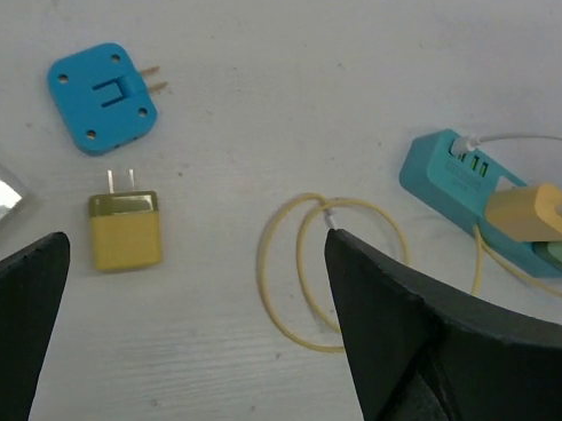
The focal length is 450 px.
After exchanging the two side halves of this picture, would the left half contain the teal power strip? yes
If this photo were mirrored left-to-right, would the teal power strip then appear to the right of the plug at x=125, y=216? no
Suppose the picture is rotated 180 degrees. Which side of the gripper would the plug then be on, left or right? right
